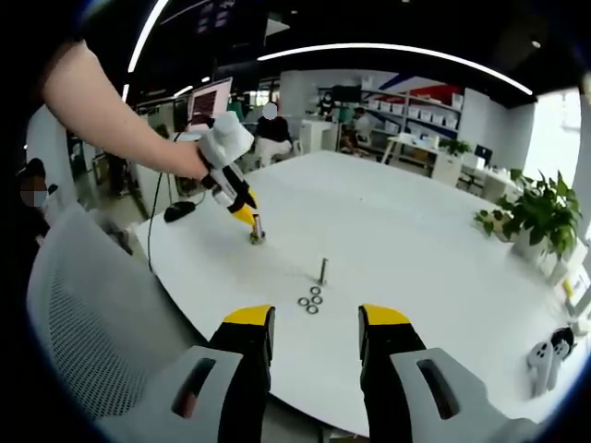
depth of the spot at pixel (x=210, y=230) (feet) ... 1.5
depth of the spot at pixel (x=343, y=121) (feet) ... 12.8
depth of the spot at pixel (x=290, y=181) (feet) ... 2.4
depth of the spot at pixel (x=332, y=102) (feet) ... 13.1
depth of the spot at pixel (x=374, y=146) (feet) ... 15.8
depth of the spot at pixel (x=383, y=281) (feet) ... 1.1
viewer distance to the spot at pixel (x=340, y=133) (feet) ... 13.0
range the spot at pixel (x=290, y=181) to the spot at pixel (x=343, y=121) (feet) ... 12.7
